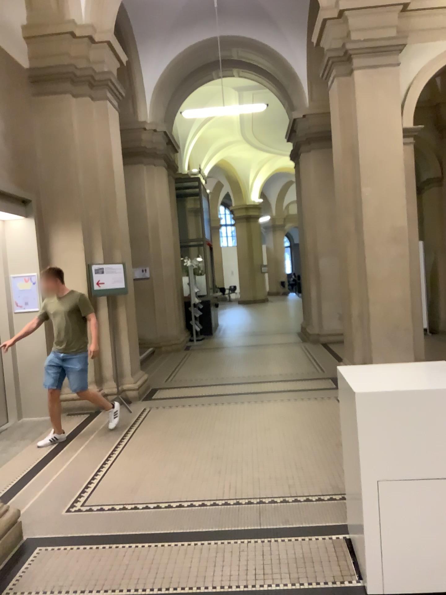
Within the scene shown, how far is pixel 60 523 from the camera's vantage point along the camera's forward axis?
10.8 feet

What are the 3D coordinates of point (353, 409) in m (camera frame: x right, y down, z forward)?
(0.61, 0.53, 2.35)

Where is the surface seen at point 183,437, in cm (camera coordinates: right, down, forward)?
(-39, 136, 480)

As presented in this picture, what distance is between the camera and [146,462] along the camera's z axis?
13.9ft

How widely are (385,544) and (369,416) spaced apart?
0.61 m

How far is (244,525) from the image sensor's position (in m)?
3.09

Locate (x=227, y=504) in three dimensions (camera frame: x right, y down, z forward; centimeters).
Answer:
(3, 142, 338)

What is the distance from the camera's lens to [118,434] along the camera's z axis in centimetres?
498

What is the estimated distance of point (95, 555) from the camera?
2883mm

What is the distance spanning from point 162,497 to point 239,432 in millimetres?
1386

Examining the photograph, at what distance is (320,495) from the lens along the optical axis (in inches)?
134

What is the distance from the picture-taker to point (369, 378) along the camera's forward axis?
8.03 feet

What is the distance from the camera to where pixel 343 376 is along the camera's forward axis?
258 centimetres

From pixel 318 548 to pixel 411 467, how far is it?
33.5 inches

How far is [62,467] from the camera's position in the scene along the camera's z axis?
167 inches
